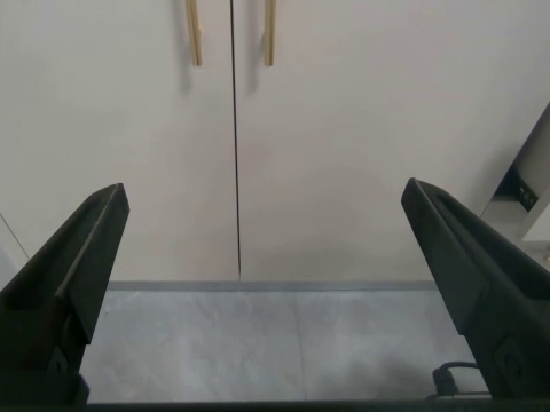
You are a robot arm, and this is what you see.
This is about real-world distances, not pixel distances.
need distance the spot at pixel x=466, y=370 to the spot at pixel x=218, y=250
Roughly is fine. Around 53 centimetres, point to point.
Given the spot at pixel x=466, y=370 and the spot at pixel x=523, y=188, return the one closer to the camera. The spot at pixel x=523, y=188 is the nearer one.
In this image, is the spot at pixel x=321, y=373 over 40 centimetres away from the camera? Yes.
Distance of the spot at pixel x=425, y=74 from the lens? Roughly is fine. Around 44 centimetres.
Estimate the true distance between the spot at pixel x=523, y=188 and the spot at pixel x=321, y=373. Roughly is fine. It comes to 45 centimetres.
